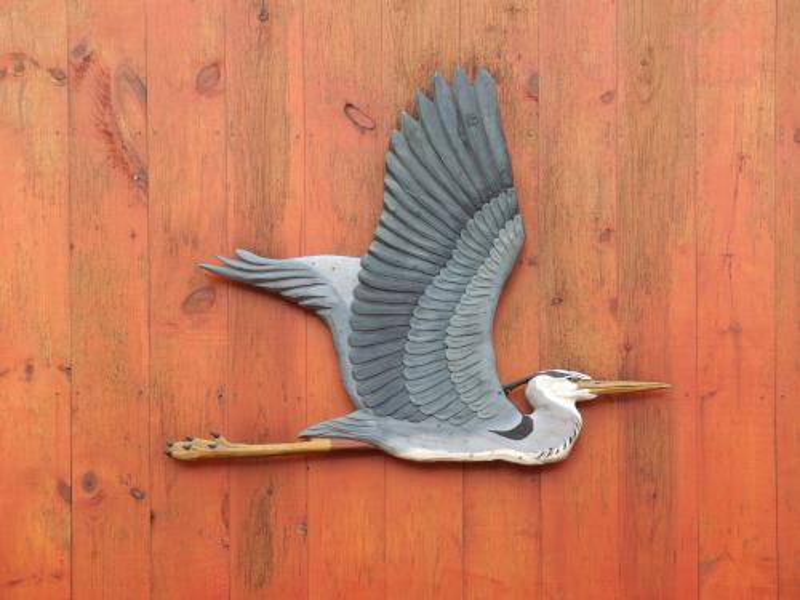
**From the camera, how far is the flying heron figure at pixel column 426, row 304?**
2.29 metres

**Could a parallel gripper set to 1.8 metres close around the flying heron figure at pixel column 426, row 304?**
Yes

